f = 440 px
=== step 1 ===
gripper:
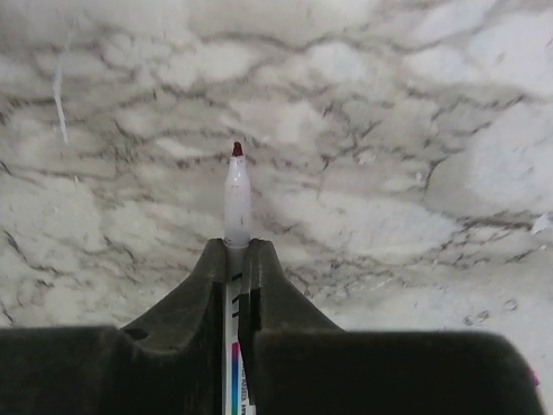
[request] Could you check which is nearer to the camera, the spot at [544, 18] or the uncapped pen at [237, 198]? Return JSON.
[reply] {"answer": "uncapped pen at [237, 198]"}
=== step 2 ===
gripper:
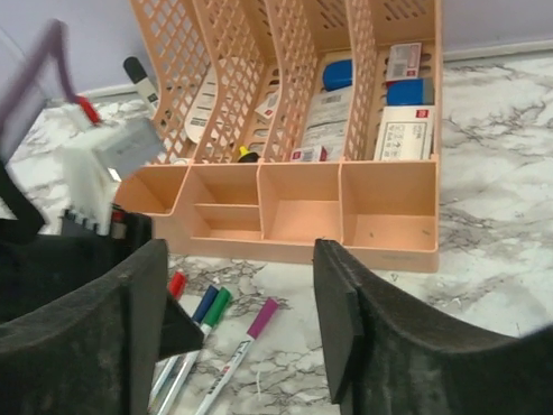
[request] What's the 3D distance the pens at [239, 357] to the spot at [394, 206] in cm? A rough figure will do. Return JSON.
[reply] {"answer_cm": 21}
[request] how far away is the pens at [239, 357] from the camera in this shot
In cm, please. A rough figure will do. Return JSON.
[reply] {"answer_cm": 42}
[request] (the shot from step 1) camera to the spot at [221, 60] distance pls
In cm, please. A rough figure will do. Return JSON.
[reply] {"answer_cm": 16}
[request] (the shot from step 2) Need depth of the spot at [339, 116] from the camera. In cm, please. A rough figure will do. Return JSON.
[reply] {"answer_cm": 53}
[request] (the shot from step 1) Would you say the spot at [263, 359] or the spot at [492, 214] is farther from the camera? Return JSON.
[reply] {"answer": "spot at [492, 214]"}
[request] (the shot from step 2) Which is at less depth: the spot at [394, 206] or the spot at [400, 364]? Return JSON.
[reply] {"answer": "spot at [400, 364]"}
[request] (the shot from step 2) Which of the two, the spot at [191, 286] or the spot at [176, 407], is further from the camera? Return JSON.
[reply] {"answer": "spot at [191, 286]"}
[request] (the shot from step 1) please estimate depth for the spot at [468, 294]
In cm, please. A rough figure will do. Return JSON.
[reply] {"answer_cm": 19}
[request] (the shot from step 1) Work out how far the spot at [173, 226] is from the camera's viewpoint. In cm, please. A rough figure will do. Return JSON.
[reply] {"answer_cm": 17}
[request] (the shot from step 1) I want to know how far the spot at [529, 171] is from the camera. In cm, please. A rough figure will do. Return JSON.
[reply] {"answer_cm": 17}
